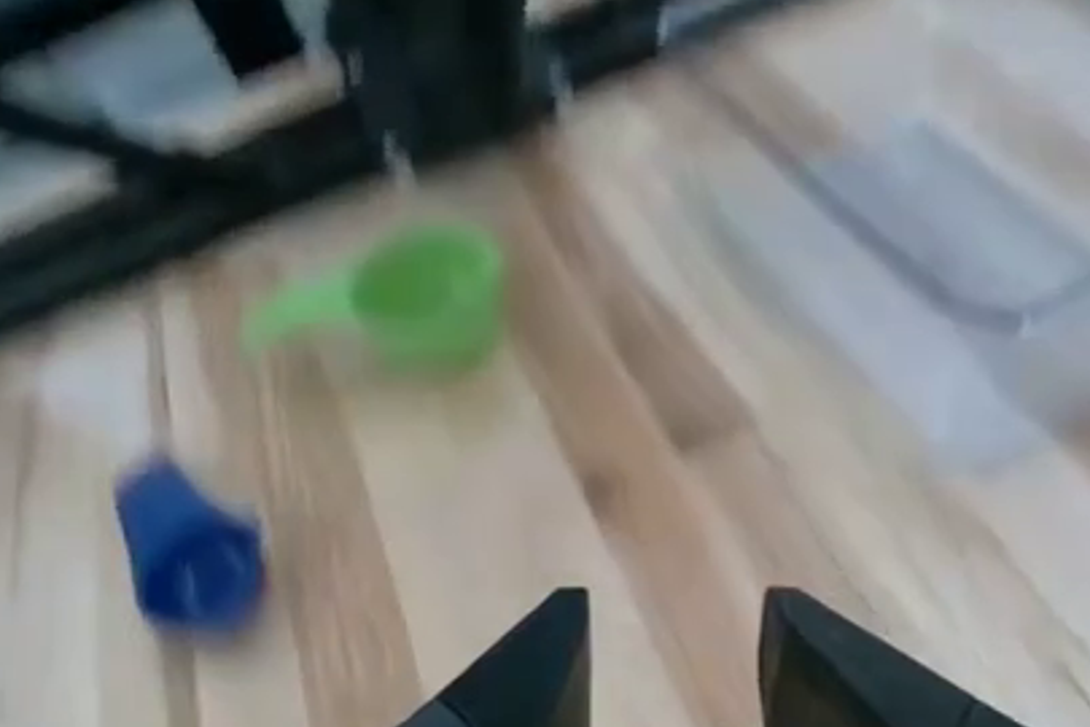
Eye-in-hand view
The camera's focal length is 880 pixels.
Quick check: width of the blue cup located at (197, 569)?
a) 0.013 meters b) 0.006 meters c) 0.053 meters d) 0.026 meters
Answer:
c)
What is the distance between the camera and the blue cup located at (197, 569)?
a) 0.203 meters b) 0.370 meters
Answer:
b)
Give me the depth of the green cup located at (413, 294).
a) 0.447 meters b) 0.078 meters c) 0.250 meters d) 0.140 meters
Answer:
a)
